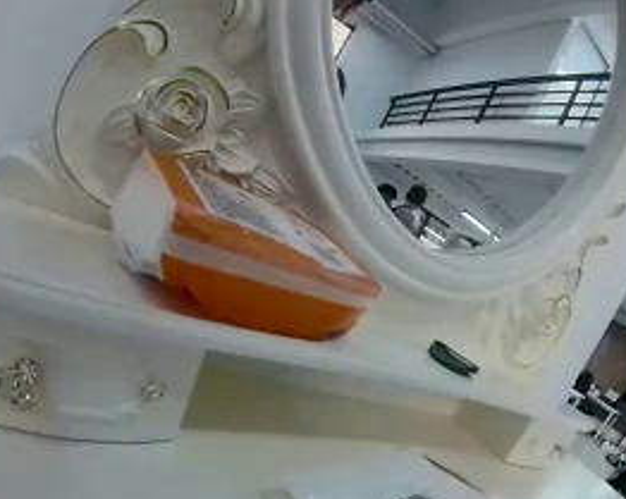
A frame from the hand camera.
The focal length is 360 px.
(1) How far is the spot at column 170, row 309 from where the picture was taken (centimetres)?
Solution: 17.3cm
(2) Does the spot at column 228, row 56 appear closer to the camera than the spot at column 562, row 292 in this picture? Write 1 for yes and 0 for no.
Solution: 1
(3) Next, the distance between the spot at column 170, row 309 and the spot at column 228, row 56. Give it in centimetres.
Solution: 19.2cm
